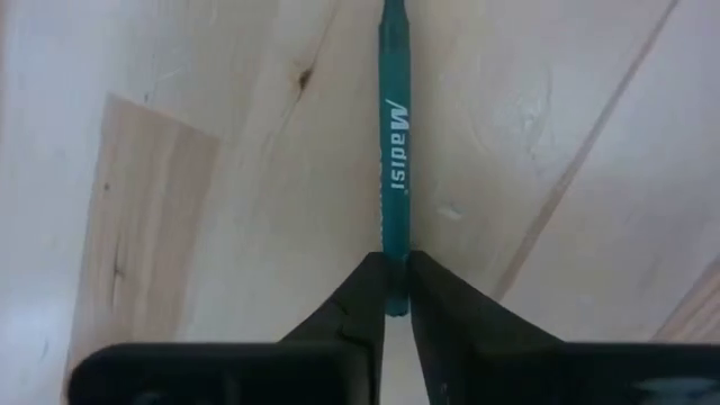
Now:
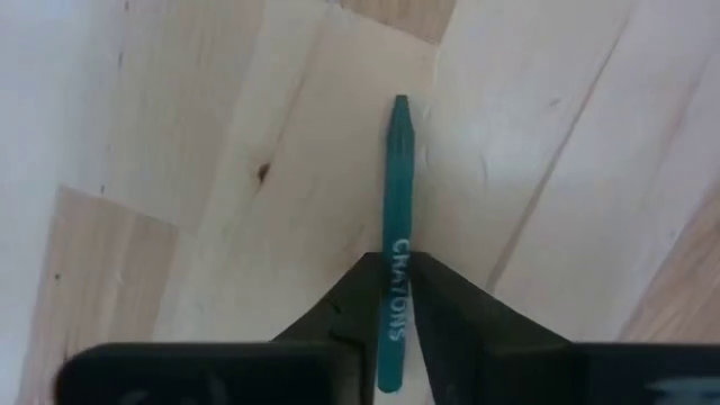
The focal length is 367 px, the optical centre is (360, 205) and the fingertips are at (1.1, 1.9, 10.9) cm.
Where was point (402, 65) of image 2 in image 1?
out of view
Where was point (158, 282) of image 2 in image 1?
[196, 198]
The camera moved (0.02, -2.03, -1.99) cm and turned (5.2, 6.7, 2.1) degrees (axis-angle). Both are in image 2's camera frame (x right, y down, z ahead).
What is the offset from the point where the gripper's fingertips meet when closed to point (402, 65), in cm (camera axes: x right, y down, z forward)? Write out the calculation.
Match in image 1: out of view, so can't triangulate
Depth by eye: about 9.7 cm
Right of the camera = (x - centre x) * depth / focal length = (402 - 360) * 9.7 / 367 = 1.1 cm
Down from the camera = (y - centre y) * depth / focal length = (65 - 205) * 9.7 / 367 = -3.7 cm
Offset = (right, down, depth) - fingertips = (1.1, -3.7, 9.7) - (1.1, 1.9, 10.9) = (0.0, -5.6, -1.2) cm
Is that point where the fingertips would close? no
